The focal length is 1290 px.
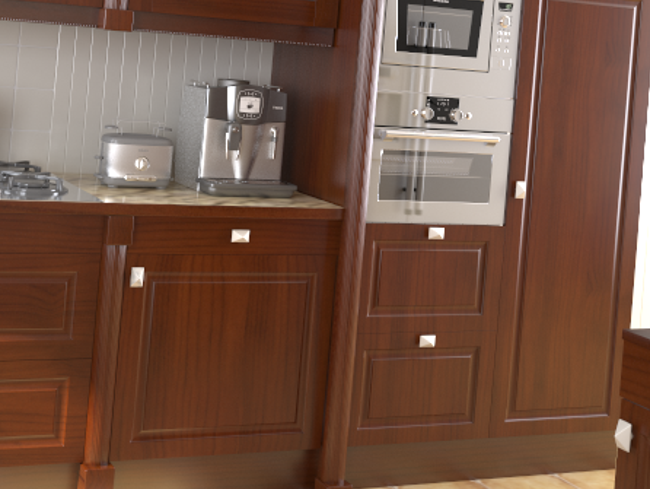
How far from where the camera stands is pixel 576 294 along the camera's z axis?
160 inches

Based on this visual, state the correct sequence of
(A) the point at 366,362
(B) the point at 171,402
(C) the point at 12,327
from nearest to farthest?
(C) the point at 12,327
(B) the point at 171,402
(A) the point at 366,362

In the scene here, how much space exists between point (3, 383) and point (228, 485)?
28.1 inches

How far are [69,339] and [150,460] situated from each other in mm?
420

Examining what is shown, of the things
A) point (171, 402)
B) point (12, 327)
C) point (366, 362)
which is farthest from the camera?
point (366, 362)

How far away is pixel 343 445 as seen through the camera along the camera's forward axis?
372cm

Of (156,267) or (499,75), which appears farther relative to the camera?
(499,75)

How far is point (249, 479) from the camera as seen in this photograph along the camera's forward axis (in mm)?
3713

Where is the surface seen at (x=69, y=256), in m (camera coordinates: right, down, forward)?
(-0.66, 0.03, 3.34)

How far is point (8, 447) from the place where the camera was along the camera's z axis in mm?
3373

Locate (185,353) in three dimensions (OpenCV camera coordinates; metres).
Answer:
(-0.37, 0.29, 3.54)

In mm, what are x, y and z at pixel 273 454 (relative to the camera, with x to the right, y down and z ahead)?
(-146, 573, 3732)

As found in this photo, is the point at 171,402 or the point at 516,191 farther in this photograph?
the point at 516,191

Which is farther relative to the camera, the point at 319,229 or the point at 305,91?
the point at 305,91

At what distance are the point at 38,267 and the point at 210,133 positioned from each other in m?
0.66

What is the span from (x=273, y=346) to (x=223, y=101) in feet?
2.29

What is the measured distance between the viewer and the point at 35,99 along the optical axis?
381cm

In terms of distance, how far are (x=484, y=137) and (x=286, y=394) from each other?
933mm

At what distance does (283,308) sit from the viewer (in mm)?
3640

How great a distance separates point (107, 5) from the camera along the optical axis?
3.37m

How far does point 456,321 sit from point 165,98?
1112 mm

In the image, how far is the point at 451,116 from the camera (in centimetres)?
378

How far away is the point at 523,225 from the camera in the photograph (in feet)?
13.0
